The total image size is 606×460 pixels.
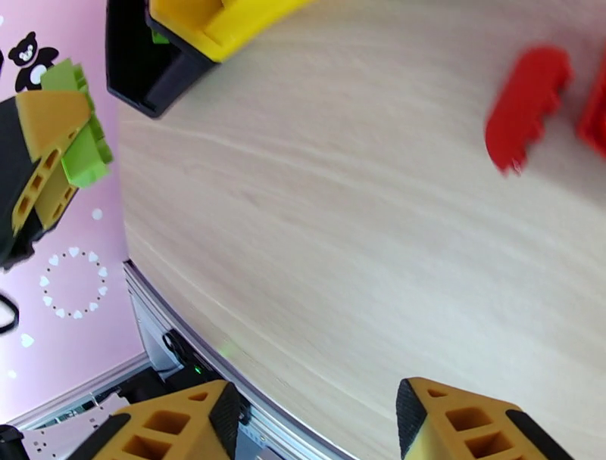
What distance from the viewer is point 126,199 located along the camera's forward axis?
0.466 metres

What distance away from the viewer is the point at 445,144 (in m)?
0.150

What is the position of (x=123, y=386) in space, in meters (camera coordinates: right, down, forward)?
(-0.267, 0.209, 0.345)

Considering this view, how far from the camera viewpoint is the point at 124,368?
25.59 inches

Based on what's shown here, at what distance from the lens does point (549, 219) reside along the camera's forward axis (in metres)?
0.124

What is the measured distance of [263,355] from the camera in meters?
0.321

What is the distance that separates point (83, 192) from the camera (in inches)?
18.26

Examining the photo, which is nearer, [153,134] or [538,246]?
[538,246]

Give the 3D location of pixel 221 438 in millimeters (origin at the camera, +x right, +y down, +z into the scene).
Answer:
(-25, 55, 72)

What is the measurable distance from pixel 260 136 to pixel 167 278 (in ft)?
0.968

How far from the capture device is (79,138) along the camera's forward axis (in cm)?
11.0

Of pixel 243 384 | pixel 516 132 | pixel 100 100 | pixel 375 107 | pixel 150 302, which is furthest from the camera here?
pixel 150 302

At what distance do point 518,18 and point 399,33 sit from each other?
0.228ft

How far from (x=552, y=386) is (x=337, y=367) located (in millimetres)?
175

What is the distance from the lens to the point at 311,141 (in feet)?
0.665

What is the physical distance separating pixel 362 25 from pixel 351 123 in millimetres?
63

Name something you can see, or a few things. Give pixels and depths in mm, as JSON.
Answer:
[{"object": "red bricks", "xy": [526, 106], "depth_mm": 94}]

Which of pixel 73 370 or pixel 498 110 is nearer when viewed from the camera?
pixel 498 110
